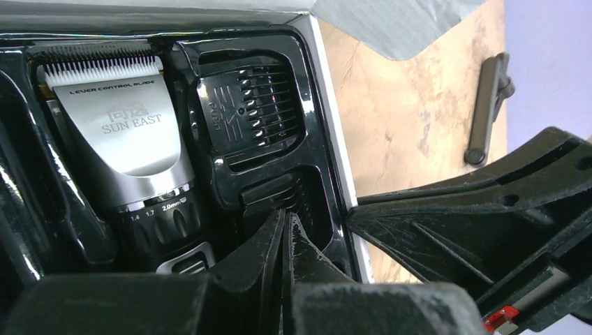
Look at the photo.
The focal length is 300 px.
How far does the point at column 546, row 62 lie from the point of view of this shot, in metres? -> Approximately 0.562 metres.
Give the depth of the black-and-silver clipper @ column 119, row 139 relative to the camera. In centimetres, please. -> Approximately 10.4 centimetres.
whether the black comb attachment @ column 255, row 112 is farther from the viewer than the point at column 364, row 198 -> No.
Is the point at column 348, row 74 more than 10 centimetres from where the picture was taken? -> Yes.
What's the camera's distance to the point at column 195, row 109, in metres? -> Approximately 0.124 metres.
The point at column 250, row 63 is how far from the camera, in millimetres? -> Approximately 136 millimetres.
